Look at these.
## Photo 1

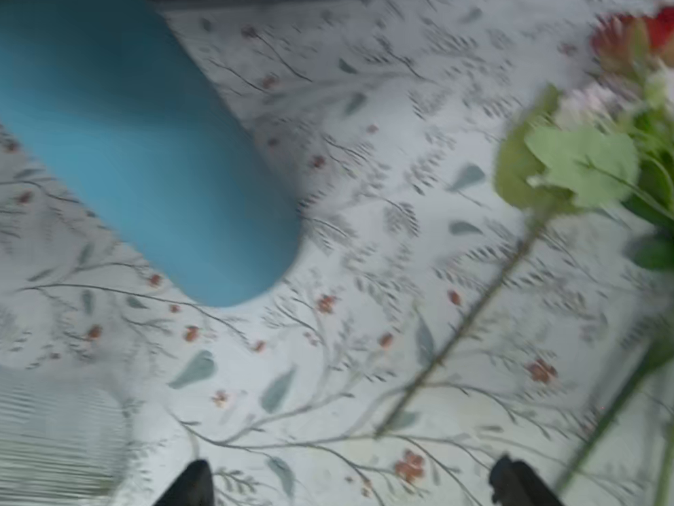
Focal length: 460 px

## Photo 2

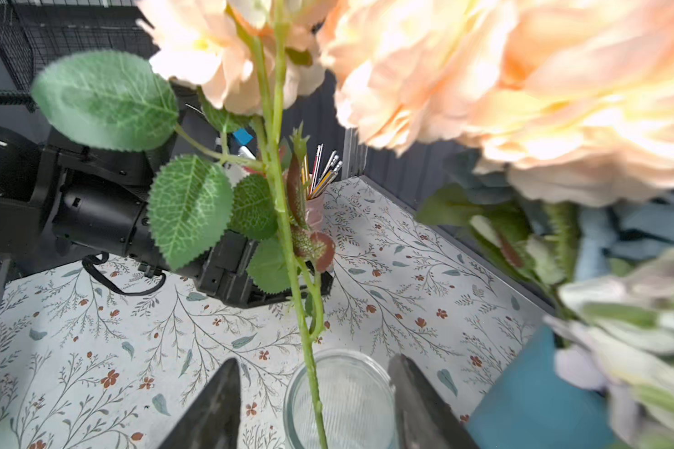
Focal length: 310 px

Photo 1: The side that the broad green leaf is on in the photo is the right.
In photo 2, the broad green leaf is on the left.
